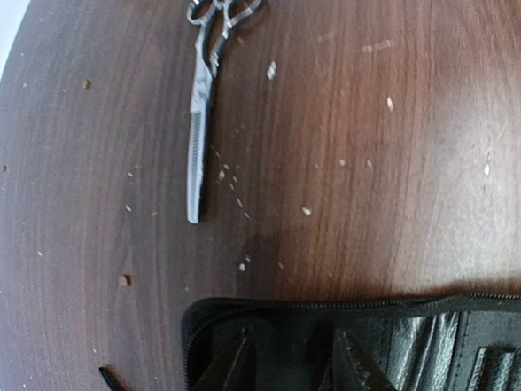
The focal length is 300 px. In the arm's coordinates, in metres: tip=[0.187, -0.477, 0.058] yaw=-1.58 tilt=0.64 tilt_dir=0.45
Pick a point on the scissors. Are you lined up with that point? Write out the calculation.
Scissors: pixel (206, 67)
Where the gripper would land if it went straight down: (311, 323)
Offset right in the image ~ -0.063 m
Offset up in the image ~ 0.129 m
Image right, in the arm's axes = (cos(yaw), sin(yaw)) = (cos(-1.58), sin(-1.58)) = (-0.009, -1.000)
Image up, in the arm's axes = (-sin(yaw), cos(yaw)) = (1.000, -0.009)
Move = offset right * image right + offset up * image up = -0.063 * (-0.009, -1.000) + 0.129 * (1.000, -0.009) = (0.130, 0.062) m
Goal = tip + move = (0.187, -0.477) + (0.130, 0.062) = (0.317, -0.415) m
Distance to move = sqrt(0.130**2 + 0.062**2) = 0.144 m
Lined up (within 0.02 m)? 0.144 >= 0.02, so no
